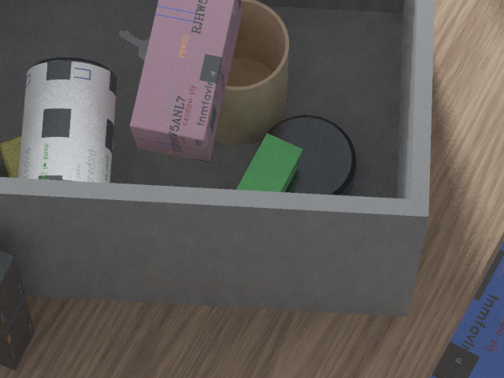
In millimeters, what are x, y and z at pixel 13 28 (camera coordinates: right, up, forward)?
(-212, 142, 1990)

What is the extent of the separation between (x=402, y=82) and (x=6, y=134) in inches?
13.66

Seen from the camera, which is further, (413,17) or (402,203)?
(413,17)

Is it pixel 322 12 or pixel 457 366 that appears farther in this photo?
pixel 457 366

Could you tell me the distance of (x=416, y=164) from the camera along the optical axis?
170.3 cm

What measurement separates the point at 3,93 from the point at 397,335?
40.7 cm

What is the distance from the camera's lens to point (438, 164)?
194.3cm

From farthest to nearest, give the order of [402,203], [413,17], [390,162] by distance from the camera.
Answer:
[390,162] > [413,17] > [402,203]

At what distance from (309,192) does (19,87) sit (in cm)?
27.9

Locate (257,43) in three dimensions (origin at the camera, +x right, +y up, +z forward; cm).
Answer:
(0.5, 12.6, 194.2)

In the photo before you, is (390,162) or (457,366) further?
(457,366)

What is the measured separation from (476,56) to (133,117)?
370 mm

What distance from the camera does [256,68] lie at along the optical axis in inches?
77.61

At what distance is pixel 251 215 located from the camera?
1703mm

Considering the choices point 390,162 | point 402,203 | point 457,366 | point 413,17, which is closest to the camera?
point 402,203

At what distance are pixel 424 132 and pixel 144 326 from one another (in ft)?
1.055

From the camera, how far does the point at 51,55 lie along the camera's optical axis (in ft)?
6.496

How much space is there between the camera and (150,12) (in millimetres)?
1998

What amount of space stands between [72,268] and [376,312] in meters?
0.260

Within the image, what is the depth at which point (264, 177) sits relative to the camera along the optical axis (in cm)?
185.5

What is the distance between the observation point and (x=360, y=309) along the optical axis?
1.879 metres

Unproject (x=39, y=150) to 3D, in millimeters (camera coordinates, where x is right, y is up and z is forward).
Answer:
(-169, 31, 1788)

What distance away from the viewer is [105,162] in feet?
5.918
